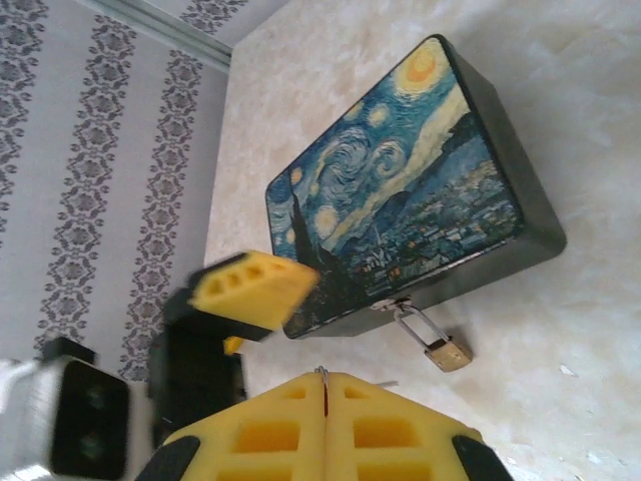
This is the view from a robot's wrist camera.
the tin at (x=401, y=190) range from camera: 301 mm
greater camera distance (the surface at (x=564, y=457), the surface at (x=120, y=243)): the surface at (x=120, y=243)
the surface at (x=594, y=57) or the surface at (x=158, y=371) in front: the surface at (x=158, y=371)
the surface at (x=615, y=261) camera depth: 262 mm
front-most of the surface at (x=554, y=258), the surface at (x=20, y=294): the surface at (x=554, y=258)
